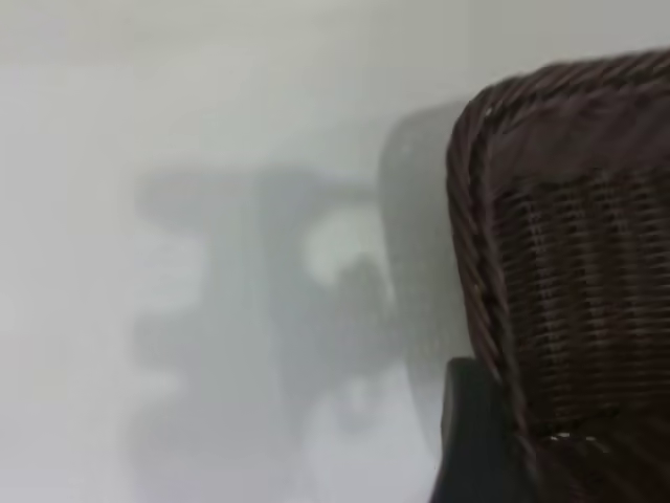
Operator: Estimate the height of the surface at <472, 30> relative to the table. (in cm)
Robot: 0.0 centimeters
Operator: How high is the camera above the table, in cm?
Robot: 33.8 centimeters
